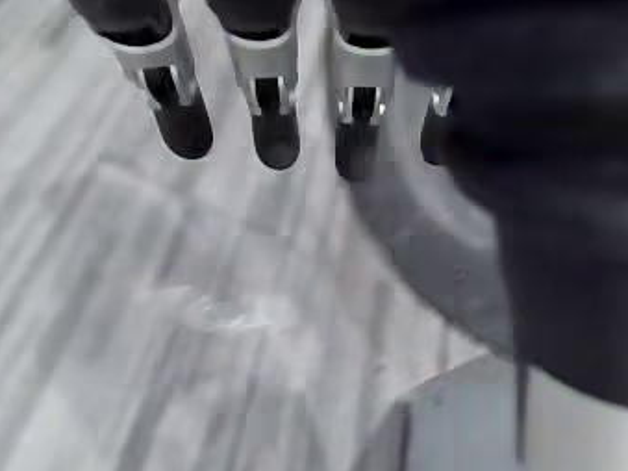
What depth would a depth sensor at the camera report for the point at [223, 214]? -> 68.5 cm
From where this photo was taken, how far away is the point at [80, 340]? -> 53.1 cm
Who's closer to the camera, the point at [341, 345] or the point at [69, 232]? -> the point at [69, 232]
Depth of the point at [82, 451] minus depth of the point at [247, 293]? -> -16.0 cm
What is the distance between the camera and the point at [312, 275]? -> 70.8 cm
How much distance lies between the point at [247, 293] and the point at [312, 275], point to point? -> 9.8 cm
